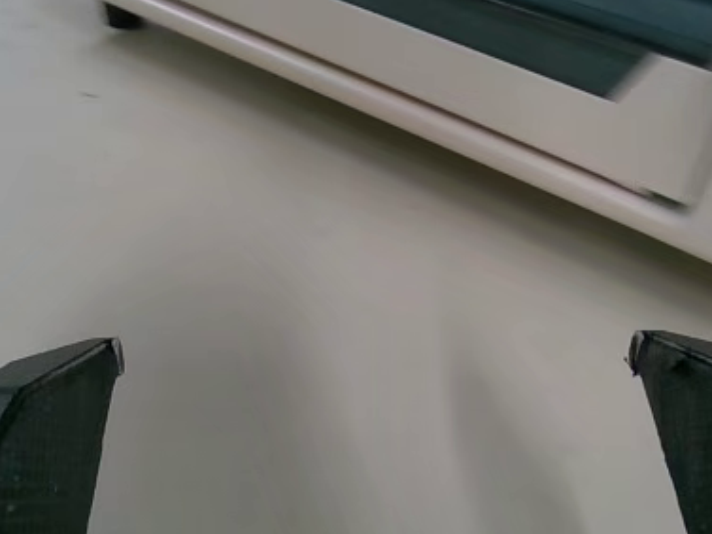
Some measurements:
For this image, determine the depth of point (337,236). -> 21.6 centimeters.
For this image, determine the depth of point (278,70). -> 23.3 centimeters.
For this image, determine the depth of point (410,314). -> 19.3 centimeters.
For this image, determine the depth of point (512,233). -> 22.2 centimeters.
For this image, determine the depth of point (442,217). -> 22.6 centimeters.
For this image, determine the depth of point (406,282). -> 20.2 centimeters.
